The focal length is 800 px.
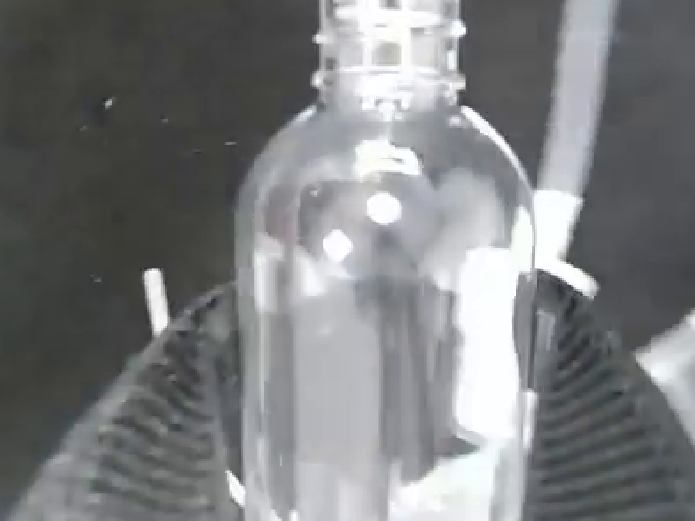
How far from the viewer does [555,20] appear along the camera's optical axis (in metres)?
0.167

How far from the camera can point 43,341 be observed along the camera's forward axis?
20.0 centimetres

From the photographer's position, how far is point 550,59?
6.68 inches

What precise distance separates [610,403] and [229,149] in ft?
0.343

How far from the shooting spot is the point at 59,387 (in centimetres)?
20.3

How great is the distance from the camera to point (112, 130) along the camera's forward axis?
0.185 m

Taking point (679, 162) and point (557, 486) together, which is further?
point (679, 162)

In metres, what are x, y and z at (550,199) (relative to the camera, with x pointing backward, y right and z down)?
(-0.178, 0.046, -0.014)

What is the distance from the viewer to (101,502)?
0.329ft

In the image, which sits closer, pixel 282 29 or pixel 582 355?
pixel 582 355

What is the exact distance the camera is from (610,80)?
6.66 inches

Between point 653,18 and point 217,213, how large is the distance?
4.17 inches

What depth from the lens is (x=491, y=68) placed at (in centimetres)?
17.2

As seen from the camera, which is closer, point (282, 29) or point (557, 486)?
point (557, 486)

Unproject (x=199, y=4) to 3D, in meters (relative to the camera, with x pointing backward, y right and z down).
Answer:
(-0.175, -0.032, -0.056)

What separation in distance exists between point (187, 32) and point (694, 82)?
11.1 cm

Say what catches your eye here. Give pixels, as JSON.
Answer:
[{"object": "clear bottle", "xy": [385, 318]}]

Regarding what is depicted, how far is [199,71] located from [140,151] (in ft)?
0.075
